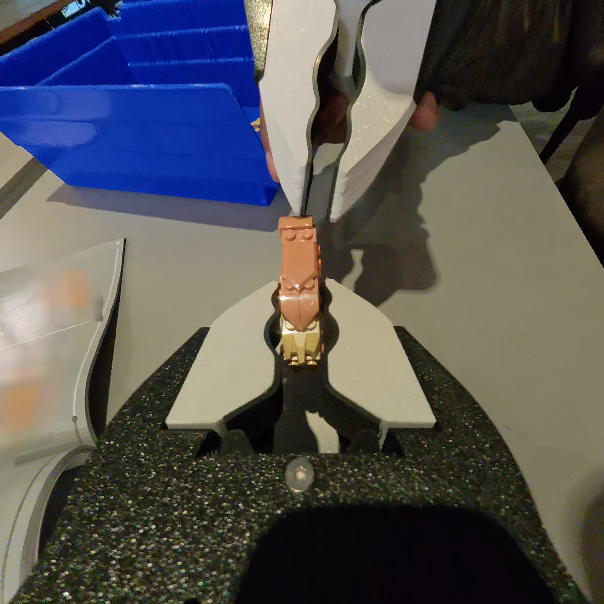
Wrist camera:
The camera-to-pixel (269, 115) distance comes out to 11 cm.
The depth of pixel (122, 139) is 22 cm.
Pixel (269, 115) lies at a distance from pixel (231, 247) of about 13 cm.
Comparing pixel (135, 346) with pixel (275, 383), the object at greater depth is pixel (135, 346).
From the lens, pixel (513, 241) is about 19 cm away.
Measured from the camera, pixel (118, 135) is 21 cm away.
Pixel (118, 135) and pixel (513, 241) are 33 cm apart.
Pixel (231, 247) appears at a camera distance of 23 cm.
